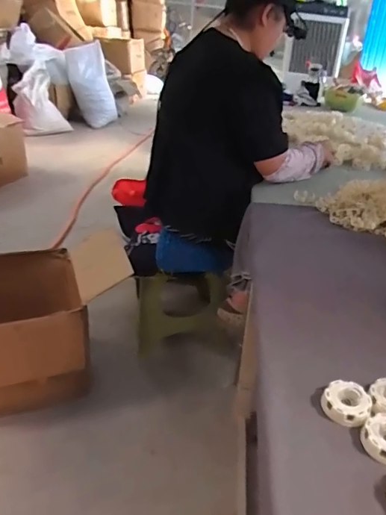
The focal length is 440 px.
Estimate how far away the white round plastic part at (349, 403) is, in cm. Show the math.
Endpoints: (320, 403), (372, 403)
Actual size ≈ 7.4 cm
Size in pixels = 372 − 320 = 52 px
Distance = focal length × actual size / size in pixels = 440 × 7.4 / 52 = 62.6 cm
